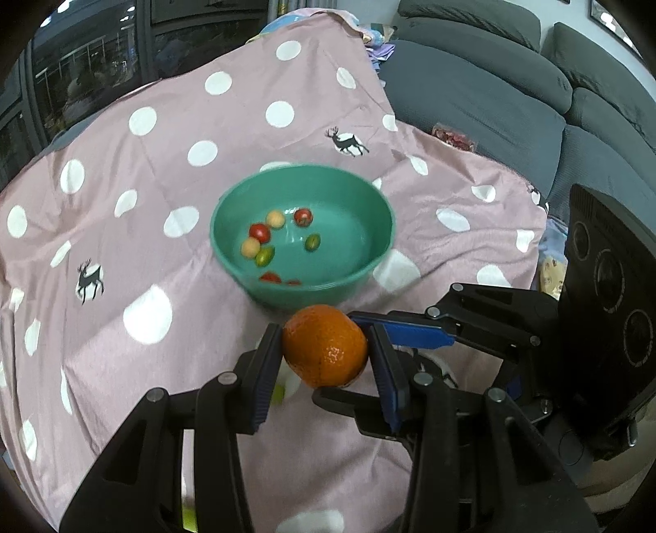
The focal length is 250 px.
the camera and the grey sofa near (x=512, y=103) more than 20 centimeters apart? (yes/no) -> yes
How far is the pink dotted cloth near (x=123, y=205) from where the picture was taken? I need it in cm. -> Its depth is about 37.6 centimeters.
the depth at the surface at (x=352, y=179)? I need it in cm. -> That's 32.1 centimeters.
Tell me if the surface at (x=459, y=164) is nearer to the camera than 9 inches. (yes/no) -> no
